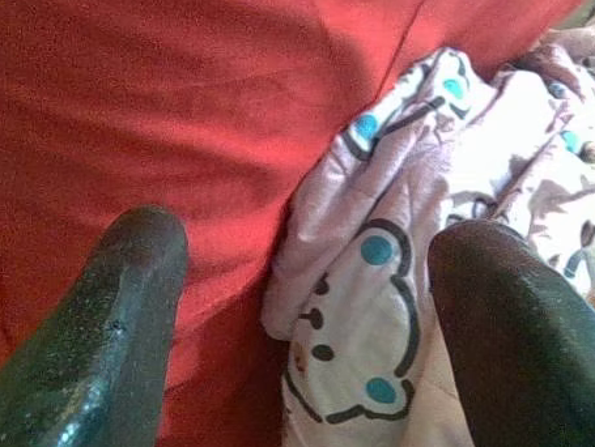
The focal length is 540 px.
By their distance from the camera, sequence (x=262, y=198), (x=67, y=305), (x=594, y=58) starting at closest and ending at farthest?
1. (x=67, y=305)
2. (x=262, y=198)
3. (x=594, y=58)

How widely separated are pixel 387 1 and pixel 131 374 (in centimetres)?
25.0

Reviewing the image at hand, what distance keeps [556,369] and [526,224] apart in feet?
1.463

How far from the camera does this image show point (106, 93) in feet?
0.594

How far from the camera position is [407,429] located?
454 mm

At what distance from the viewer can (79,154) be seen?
19.7cm

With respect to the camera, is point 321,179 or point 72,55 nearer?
point 72,55

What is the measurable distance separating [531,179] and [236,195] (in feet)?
0.982

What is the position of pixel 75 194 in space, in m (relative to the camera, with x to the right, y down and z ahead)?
(-0.093, -0.012, 0.213)

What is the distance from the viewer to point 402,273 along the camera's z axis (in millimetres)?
450

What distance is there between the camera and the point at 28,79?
16.6 centimetres

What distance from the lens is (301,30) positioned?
21.9 centimetres

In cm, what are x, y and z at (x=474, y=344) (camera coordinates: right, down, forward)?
(2.9, 2.0, 8.7)

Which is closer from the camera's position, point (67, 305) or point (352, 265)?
point (67, 305)

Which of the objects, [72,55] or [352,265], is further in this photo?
[352,265]

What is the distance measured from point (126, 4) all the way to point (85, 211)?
9.7cm

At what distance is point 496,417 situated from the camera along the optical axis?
0.262 feet

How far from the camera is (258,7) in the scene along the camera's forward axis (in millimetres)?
191

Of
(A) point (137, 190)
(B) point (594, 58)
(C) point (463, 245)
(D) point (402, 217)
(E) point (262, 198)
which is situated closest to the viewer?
(C) point (463, 245)

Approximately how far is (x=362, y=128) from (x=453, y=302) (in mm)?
378

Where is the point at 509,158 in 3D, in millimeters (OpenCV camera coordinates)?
(192, -59, 487)

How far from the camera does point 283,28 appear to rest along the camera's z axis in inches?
8.25

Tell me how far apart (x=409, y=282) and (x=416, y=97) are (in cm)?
16.9
